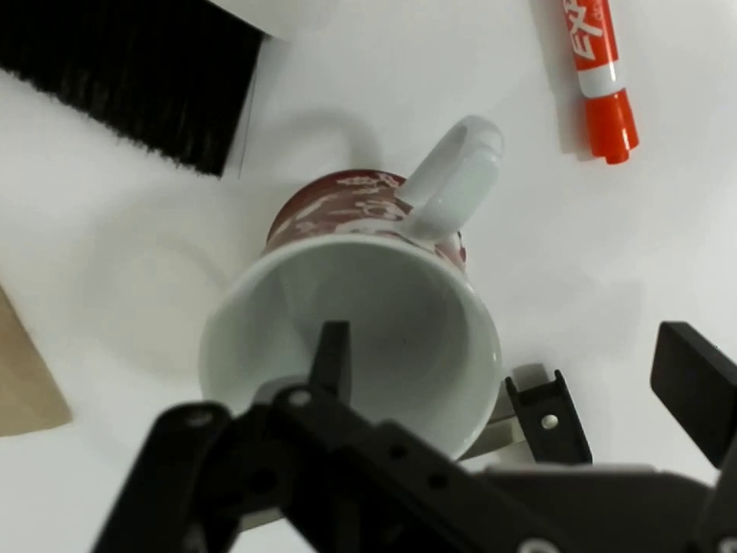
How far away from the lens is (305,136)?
0.23 m

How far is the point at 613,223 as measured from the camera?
0.24m

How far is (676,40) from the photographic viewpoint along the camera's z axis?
0.708 ft

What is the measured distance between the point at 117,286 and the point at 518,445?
0.21m

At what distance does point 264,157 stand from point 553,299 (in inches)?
5.70

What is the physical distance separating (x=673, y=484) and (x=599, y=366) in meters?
0.20

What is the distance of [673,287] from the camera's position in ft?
0.84

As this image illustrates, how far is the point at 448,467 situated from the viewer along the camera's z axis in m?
0.09

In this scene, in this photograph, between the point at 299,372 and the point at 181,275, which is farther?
the point at 181,275

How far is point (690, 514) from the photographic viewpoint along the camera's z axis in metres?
0.08

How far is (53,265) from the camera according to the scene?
25.7cm

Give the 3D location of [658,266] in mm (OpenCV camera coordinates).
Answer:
(133, -5, 253)

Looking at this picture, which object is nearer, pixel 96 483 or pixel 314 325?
pixel 314 325

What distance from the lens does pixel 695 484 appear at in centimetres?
9.1

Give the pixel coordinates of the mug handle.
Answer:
(459, 173)

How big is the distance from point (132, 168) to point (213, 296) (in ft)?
0.21

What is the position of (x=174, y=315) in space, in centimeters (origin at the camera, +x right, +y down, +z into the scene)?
(-9.0, 1.8, 26.6)

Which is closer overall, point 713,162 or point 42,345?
point 713,162
